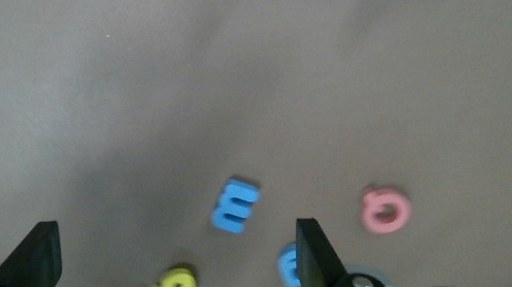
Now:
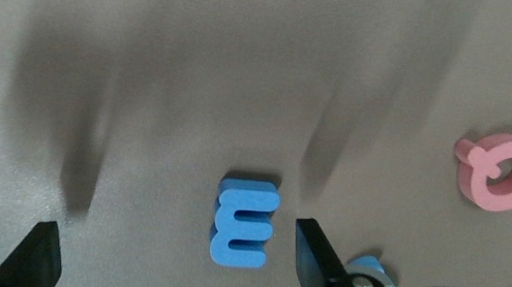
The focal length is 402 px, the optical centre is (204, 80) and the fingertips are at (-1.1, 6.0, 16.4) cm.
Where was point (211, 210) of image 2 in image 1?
[217, 194]
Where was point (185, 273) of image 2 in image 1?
[193, 227]
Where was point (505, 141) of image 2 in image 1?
[389, 192]
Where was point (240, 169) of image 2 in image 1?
[239, 175]
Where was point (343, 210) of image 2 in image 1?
[293, 213]
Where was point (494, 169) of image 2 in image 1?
[380, 207]
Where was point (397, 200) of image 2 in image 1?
[323, 214]
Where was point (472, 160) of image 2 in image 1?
[367, 199]
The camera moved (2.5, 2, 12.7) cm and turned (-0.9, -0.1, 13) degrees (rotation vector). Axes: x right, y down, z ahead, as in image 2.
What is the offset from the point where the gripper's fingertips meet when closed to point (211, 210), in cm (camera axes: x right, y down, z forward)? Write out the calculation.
In image 1: (217, 194)
Lens distortion: small
With the camera's turn undone = (217, 194) rotated by (0.9, 0.1, -13) degrees = (242, 181)
Disparity in x = 242 - 211 = 31 px
Pixels from centre = 242 - 204 = 38 px
Depth = (focal length * move right - pixels from centre * move ahead) / disparity = (402 * 2.5 - 38 * 12.7) / 31 = (1005 - 482.6) / 31 = 522.4 / 31 = 16.9 cm
Right of the camera = (x - centre x) * depth / focal length = (211 - 204) * 16.9 / 402 = 0.3 cm
Down from the camera = (y - centre y) * depth / focal length = (210 - 80) * 16.9 / 402 = 5.5 cm
From the fingertips = (right, down, depth) - fingertips = (0.3, 5.5, 16.9) - (-1.1, 6.0, 16.4) = (1.4, -0.5, 0.5) cm
Would closing now pinch that exact spot? yes
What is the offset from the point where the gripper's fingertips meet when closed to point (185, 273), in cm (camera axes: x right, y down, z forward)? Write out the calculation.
In image 1: (193, 227)
Lens distortion: small
With the camera's turn undone = (193, 227) rotated by (0.9, 0.1, -13) degrees = (226, 219)
Disparity in y = 219 - 273 = -54 px
Pixels from centre = 219 - 80 = 139 px
Depth = (focal length * move down - pixels from centre * move ahead) / disparity = (402 * 2 - 139 * 12.7) / (-54) = (804 - 1765.3) / (-54) = -961.3 / (-54) = 17.8 cm
Right of the camera = (x - centre x) * depth / focal length = (185 - 204) * 17.8 / 402 = -0.8 cm
Down from the camera = (y - centre y) * depth / focal length = (273 - 80) * 17.8 / 402 = 8.5 cm
From the fingertips = (right, down, depth) - fingertips = (-0.8, 8.5, 17.8) - (-1.1, 6.0, 16.4) = (0.3, 2.5, 1.4) cm
Would closing now pinch that exact spot? no
